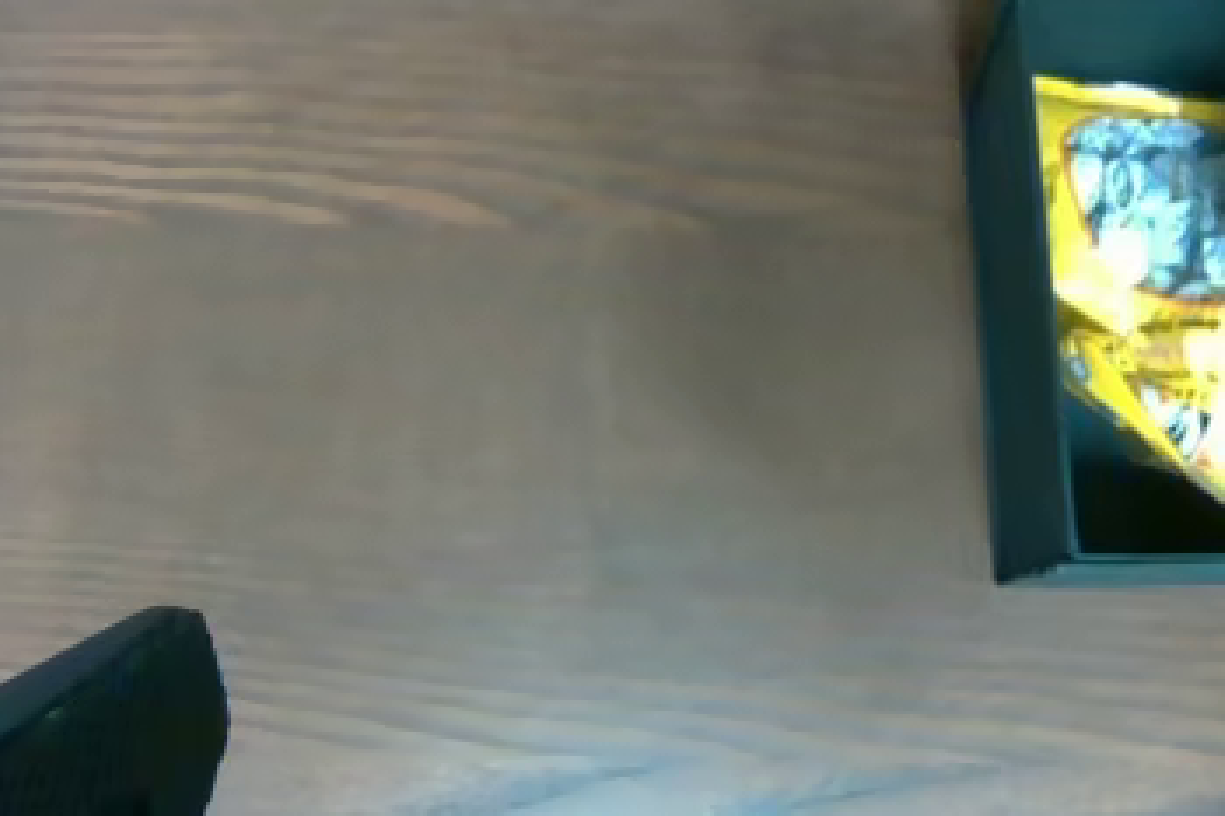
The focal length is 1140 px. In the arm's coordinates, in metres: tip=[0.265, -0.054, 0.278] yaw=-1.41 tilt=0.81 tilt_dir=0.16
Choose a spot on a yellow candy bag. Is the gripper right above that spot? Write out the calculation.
Yellow candy bag: pixel (1160, 166)
Where the gripper would land: (729, 687)
Gap right in the picture ≈ 0.143 m
Gap up in the picture ≈ 0.165 m
Picture right, in the arm's axes = (cos(yaw), sin(yaw)) = (cos(-1.41), sin(-1.41)) = (0.160, -0.987)
Picture up, in the arm's axes = (-sin(yaw), cos(yaw)) = (0.987, 0.160)
Move = gap right × picture right + gap up × picture up = 0.143 × (0.160, -0.987) + 0.165 × (0.987, 0.160) = (0.186, -0.115) m
Target = tip + move = (0.265, -0.054) + (0.186, -0.115) = (0.451, -0.169) m
Length of the move = √(0.186² + (-0.115)²) = 0.219 m
Lined up (within 0.02 m)? 0.219 ≥ 0.02, so no
